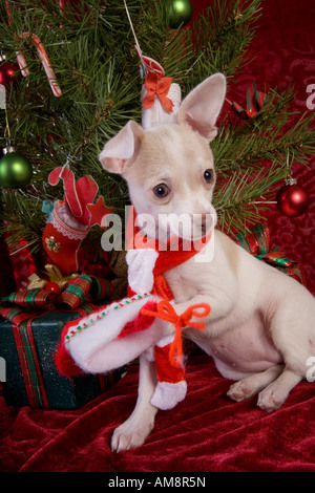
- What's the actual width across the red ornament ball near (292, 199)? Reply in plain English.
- To grasp the red ornament ball near (292, 199), the gripper must open about 3.1 cm.
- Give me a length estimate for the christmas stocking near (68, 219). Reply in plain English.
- The actual length of the christmas stocking near (68, 219) is close to 7.6 cm.
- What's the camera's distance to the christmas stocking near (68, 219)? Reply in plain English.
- The christmas stocking near (68, 219) sits 45.0 cm from the camera.
